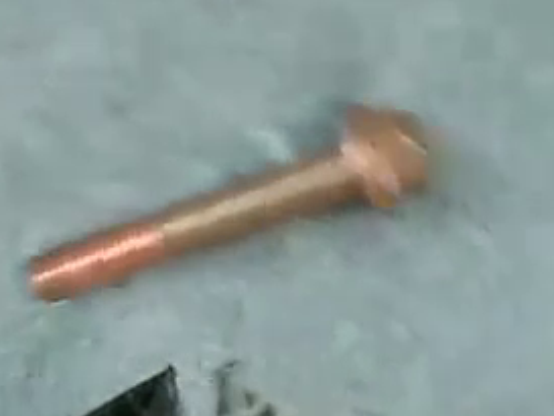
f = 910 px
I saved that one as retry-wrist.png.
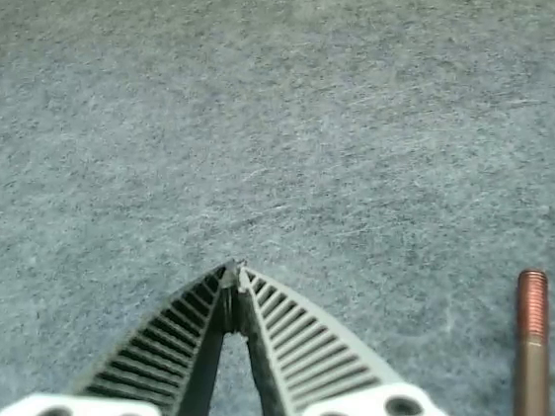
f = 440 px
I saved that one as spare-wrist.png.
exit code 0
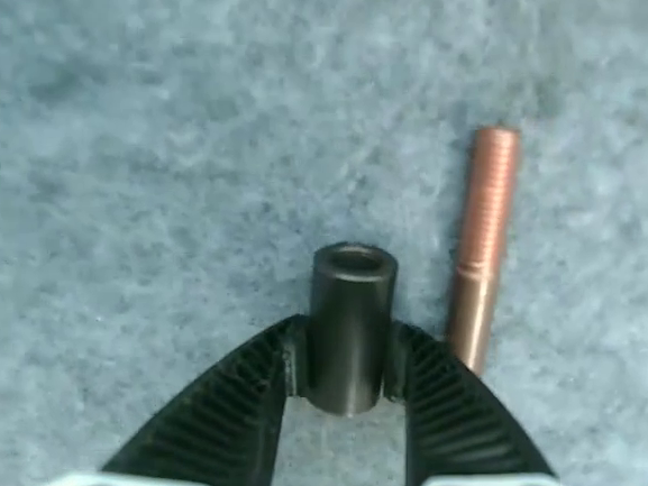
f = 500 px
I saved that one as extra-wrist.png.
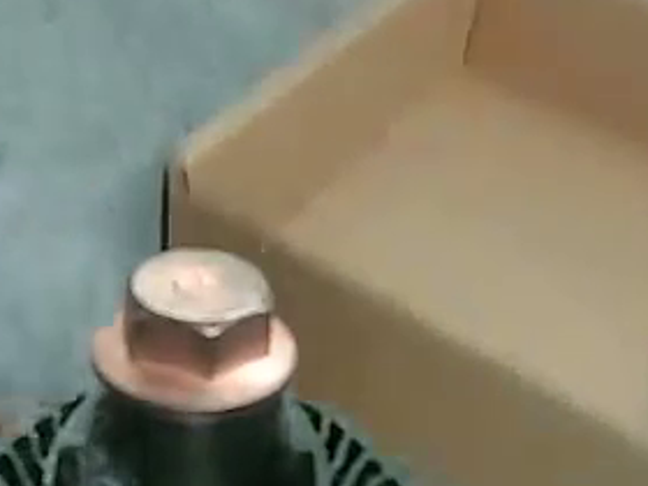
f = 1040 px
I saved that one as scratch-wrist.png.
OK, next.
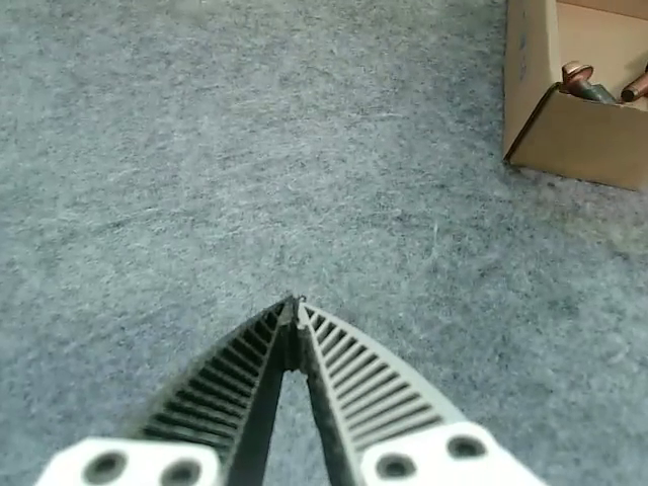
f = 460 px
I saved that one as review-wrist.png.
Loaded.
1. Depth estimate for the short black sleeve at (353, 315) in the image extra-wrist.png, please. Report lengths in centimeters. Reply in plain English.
Measured from the camera, the short black sleeve at (353, 315) in the image extra-wrist.png is 10.3 centimeters away.
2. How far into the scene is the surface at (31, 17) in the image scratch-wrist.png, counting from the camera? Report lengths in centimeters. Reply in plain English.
The camera sees the surface at (31, 17) in the image scratch-wrist.png at a depth of 34.8 centimeters.
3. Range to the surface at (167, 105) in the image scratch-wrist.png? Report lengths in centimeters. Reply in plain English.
The surface at (167, 105) in the image scratch-wrist.png sits 32.1 centimeters from the camera.
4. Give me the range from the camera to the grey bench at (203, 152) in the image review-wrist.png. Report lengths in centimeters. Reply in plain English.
The distance between the lens and the grey bench at (203, 152) in the image review-wrist.png is 22.4 centimeters.
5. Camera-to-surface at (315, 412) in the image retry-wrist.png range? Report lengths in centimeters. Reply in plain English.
Seen from the camera, the surface at (315, 412) in the image retry-wrist.png lies at a depth of 17.9 centimeters.
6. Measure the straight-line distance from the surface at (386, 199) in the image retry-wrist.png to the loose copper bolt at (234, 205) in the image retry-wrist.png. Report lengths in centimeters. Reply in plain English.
The actual distance between the surface at (386, 199) in the image retry-wrist.png and the loose copper bolt at (234, 205) in the image retry-wrist.png is close to 2.7 centimeters.
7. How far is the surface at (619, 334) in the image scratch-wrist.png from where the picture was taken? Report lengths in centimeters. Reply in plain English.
Relative to the camera, the surface at (619, 334) in the image scratch-wrist.png sits at a depth of 27.1 centimeters.
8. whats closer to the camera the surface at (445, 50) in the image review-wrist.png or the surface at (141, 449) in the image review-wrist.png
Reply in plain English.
Between the surface at (445, 50) in the image review-wrist.png and the surface at (141, 449) in the image review-wrist.png, the lens is nearest to the surface at (141, 449) in the image review-wrist.png.
